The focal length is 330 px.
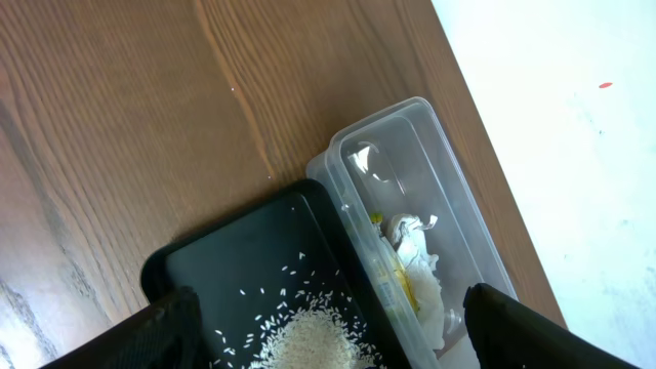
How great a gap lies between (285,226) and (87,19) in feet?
0.899

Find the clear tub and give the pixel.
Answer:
(410, 144)

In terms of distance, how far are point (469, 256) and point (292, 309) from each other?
21.7 cm

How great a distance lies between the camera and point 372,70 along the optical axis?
0.446 m

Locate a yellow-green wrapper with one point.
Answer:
(406, 285)

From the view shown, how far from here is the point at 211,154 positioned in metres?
0.343

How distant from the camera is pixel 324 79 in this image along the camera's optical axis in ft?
1.351

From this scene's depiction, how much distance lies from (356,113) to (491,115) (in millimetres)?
232

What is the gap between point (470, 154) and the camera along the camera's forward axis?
19.95 inches

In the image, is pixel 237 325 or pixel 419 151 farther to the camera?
pixel 419 151

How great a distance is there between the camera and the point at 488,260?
37.9 cm

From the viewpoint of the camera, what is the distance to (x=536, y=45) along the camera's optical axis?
42.1 cm

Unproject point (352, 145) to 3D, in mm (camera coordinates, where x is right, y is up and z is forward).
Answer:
(26, 50, 412)

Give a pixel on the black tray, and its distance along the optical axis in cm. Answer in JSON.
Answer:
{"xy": [237, 267], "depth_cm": 33.9}

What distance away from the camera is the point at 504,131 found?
1.654 ft

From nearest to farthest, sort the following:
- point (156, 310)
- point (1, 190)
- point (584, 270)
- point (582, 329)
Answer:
1. point (156, 310)
2. point (1, 190)
3. point (584, 270)
4. point (582, 329)

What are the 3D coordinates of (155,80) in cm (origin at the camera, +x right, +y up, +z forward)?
(-17.4, 10.4, 32.8)

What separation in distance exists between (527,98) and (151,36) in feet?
1.546

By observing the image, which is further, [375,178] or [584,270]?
[584,270]

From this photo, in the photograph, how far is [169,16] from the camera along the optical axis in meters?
0.341
